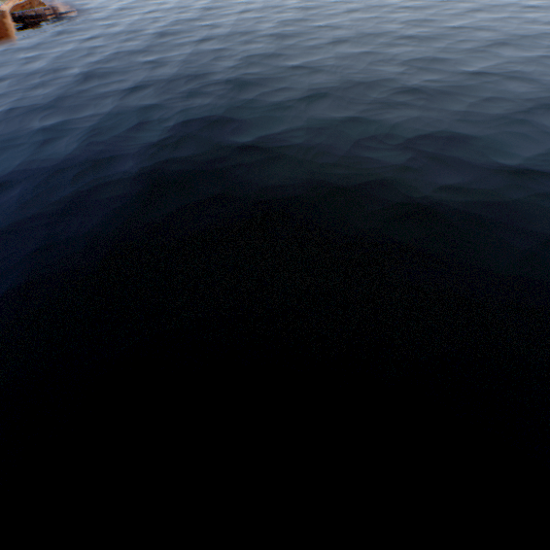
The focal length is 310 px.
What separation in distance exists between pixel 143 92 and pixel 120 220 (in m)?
22.7

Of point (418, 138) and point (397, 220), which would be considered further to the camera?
point (418, 138)

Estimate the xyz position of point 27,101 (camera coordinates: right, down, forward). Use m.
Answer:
(-27.12, -19.01, 33.87)

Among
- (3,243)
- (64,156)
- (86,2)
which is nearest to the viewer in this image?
(3,243)

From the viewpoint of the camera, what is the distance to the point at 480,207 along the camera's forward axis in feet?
63.9

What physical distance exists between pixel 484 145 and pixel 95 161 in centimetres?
3037

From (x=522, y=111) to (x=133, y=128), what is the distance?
114 feet

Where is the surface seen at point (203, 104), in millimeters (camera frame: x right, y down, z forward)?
(-7248, -17231, 31628)

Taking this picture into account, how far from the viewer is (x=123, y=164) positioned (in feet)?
79.5

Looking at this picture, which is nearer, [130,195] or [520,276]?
[520,276]

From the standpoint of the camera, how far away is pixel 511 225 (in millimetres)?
18320

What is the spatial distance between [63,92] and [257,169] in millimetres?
28799

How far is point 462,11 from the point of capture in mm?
54112

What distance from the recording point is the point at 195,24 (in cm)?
5531

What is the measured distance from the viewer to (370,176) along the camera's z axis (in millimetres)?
22078

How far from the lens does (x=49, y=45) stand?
4990cm

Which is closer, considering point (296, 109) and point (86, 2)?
point (296, 109)

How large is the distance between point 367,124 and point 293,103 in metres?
8.15

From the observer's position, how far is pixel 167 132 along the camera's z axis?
27708 mm

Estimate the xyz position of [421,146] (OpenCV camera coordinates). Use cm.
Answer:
(1132, -1000, 2463)

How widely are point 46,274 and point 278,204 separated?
45.8 ft

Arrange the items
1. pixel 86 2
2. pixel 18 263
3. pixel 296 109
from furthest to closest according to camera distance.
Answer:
pixel 86 2 → pixel 296 109 → pixel 18 263

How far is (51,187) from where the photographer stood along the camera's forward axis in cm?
2252
